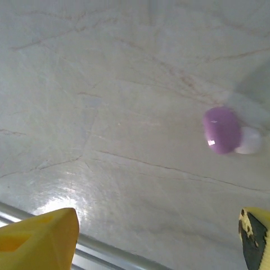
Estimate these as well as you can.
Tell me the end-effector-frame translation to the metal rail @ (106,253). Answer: left 43 mm, then down 104 mm, then forward 58 mm
